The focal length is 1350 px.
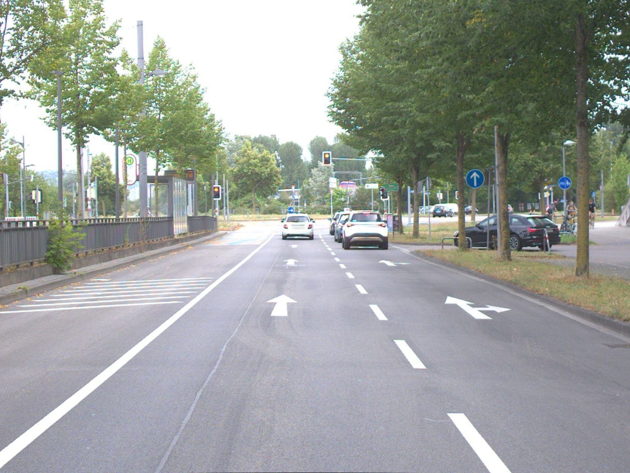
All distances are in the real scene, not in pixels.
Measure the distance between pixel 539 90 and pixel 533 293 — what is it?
21.0 ft

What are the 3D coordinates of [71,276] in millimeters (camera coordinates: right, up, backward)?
(-5179, -843, -28634)

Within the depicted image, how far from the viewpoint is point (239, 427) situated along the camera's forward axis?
9588mm

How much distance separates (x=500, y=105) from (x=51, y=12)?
1280 centimetres

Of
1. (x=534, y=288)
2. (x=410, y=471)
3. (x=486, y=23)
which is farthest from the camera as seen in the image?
(x=486, y=23)

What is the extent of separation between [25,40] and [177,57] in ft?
99.1

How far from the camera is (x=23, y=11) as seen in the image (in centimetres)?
2693

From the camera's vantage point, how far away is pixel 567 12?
2758 cm

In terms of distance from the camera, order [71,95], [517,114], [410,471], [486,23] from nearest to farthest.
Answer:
[410,471], [486,23], [71,95], [517,114]

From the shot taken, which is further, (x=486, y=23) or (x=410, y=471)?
(x=486, y=23)

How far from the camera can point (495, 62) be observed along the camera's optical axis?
27.9 metres

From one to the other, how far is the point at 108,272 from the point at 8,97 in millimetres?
5633

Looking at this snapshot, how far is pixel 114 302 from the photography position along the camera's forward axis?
899 inches

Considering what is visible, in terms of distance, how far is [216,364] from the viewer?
44.3 feet

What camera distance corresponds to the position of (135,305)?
21.8 metres

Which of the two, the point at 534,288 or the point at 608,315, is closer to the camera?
the point at 608,315

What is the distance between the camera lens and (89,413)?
32.8 ft

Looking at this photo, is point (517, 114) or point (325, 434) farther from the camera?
point (517, 114)

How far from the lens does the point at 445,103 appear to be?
3952cm

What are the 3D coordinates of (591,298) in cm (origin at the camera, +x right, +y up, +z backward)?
(446, -99, -2186)

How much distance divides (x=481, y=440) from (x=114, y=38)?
1171 inches

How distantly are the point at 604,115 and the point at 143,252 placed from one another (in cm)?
1778

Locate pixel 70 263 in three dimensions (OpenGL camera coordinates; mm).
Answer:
(-5372, -587, -29607)
